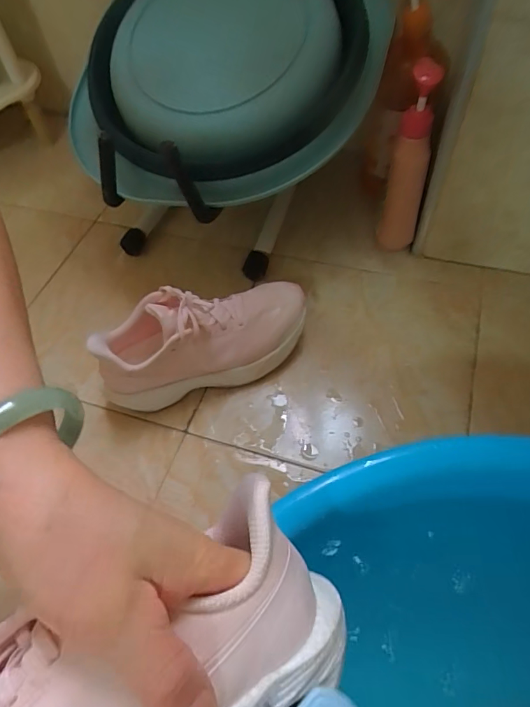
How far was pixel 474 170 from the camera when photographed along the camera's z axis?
0.530m

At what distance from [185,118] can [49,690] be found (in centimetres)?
51.4

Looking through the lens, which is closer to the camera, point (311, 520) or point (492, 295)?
point (311, 520)

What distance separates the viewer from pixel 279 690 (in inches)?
7.27

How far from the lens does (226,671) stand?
17.8cm

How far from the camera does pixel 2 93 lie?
77.1 centimetres

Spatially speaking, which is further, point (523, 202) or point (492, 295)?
point (492, 295)

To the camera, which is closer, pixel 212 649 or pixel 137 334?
pixel 212 649

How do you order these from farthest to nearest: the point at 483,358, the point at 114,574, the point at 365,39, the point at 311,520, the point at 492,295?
the point at 492,295 → the point at 483,358 → the point at 365,39 → the point at 311,520 → the point at 114,574

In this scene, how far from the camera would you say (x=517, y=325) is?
55.8 centimetres

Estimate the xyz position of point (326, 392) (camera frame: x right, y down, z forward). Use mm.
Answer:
(73, 46, 526)

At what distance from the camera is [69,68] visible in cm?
81.6

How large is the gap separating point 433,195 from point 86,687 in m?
0.592

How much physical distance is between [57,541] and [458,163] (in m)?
0.566

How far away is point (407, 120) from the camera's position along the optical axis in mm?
532

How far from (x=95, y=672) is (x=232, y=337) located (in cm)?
36.3

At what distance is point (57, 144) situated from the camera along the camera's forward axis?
0.864 metres

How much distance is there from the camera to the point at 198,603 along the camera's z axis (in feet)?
0.588

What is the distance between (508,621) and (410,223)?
0.469 meters

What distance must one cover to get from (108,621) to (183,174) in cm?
46.1

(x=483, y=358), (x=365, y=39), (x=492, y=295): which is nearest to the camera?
(x=365, y=39)

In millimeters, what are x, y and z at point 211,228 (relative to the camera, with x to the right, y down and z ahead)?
(-83, -194, 692)

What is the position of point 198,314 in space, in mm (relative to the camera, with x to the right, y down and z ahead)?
(-72, -42, 481)
